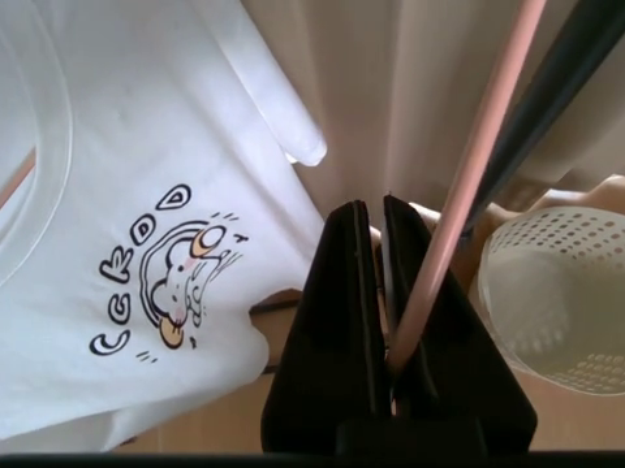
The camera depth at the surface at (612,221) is 89 cm.
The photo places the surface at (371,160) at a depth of 77 cm.
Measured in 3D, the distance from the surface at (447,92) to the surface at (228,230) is 43 cm.
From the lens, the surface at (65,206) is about 29 cm away.
